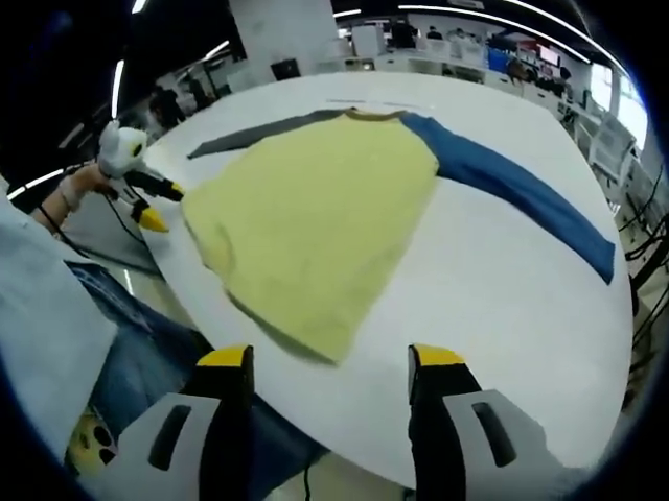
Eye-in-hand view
Give the depth of point 425,157 relative to the camera. -> 0.255 metres
Depth of point 327,288 from the viewer? -> 0.168 metres
Give the depth of point 275,222 relative to the camera. -> 0.232 metres
Taking depth into account, what's the distance between point 327,288 and point 362,144? -> 0.239 metres
How far is point 340,102 to point 425,157? -> 0.369 metres
Figure out whether point 428,180 or point 362,144 is nearer the camera. -> Point 428,180
